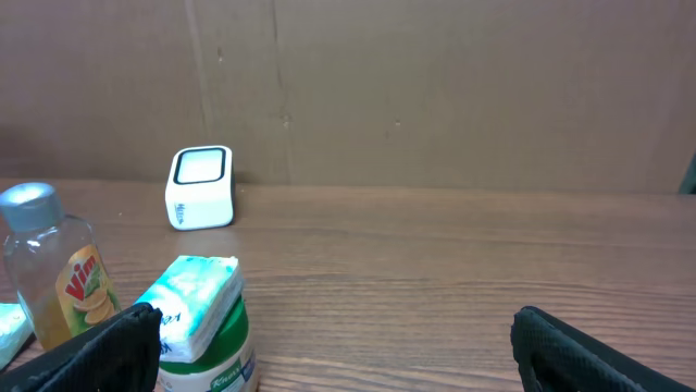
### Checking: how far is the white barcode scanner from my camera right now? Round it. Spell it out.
Forty-nine centimetres

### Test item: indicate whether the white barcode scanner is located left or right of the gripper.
Left

